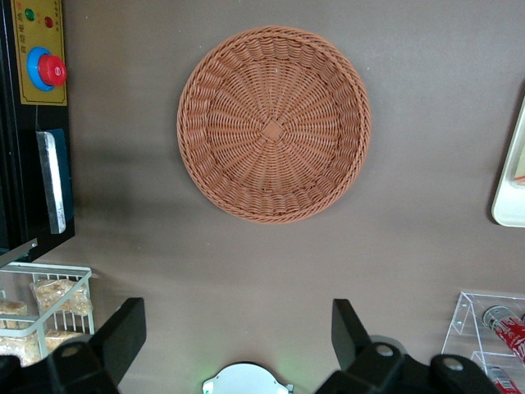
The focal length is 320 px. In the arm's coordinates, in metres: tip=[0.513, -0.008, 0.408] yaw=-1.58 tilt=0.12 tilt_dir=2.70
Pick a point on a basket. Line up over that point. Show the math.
Basket: pixel (274, 115)
Where the gripper would land: (268, 168)
Gap right in the picture ≈ 0.011 m
Gap up in the picture ≈ 0.087 m
Picture right, in the arm's axes = (cos(yaw), sin(yaw)) = (cos(-1.58), sin(-1.58)) = (-0.009, -1.000)
Picture up, in the arm's axes = (-sin(yaw), cos(yaw)) = (1.000, -0.009)
Move = gap right × picture right + gap up × picture up = 0.011 × (-0.009, -1.000) + 0.087 × (1.000, -0.009) = (0.087, -0.012) m
Goal = tip + move = (0.513, -0.008) + (0.087, -0.012) = (0.600, -0.020) m
Length of the move = √(0.087² + (-0.012)²) = 0.088 m
Lined up before moving (within 0.02 m)? 0.088 ≥ 0.02, so no
